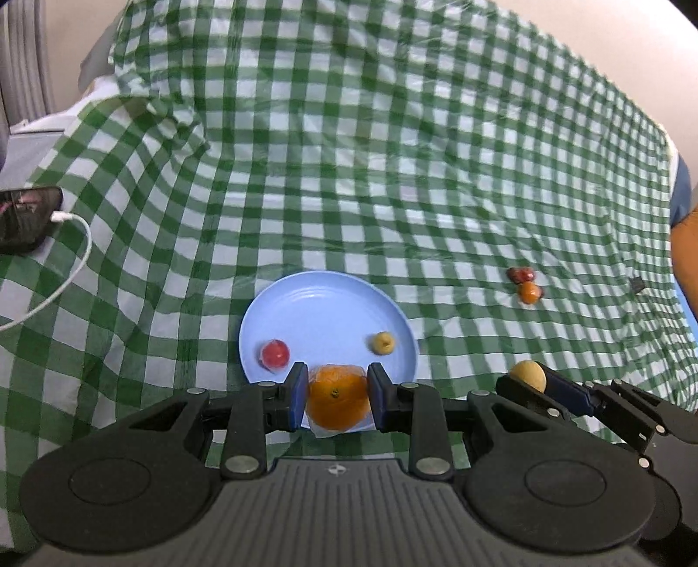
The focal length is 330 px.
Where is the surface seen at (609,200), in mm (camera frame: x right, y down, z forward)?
(777, -260, 664)

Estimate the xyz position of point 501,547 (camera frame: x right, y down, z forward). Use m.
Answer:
(0.026, 0.041, 0.034)

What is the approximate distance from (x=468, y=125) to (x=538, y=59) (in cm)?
27.1

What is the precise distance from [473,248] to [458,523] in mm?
559

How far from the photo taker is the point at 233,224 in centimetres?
45.2

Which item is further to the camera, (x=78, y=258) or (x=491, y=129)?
(x=491, y=129)

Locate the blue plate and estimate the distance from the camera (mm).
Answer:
(323, 305), 398 mm

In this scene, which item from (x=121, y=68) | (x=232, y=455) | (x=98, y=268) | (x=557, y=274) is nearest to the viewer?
(x=232, y=455)

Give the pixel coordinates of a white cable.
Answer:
(68, 281)

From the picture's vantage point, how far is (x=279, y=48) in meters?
0.44

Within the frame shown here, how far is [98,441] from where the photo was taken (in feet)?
0.18

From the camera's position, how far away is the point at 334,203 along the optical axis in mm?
527

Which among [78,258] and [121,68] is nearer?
[78,258]

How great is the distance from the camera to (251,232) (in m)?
0.45

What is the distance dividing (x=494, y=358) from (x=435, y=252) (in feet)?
0.65

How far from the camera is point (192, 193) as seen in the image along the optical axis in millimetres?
450

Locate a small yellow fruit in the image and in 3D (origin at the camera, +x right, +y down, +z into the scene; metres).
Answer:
(383,343), at (0.050, 0.061, 0.370)

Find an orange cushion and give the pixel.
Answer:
[685, 253]

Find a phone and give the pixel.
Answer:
(26, 218)

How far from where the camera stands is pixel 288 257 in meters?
0.44

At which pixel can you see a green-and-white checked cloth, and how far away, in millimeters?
[349, 153], 554 millimeters

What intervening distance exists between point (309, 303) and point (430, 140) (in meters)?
0.41

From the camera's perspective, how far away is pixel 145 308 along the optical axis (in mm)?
307
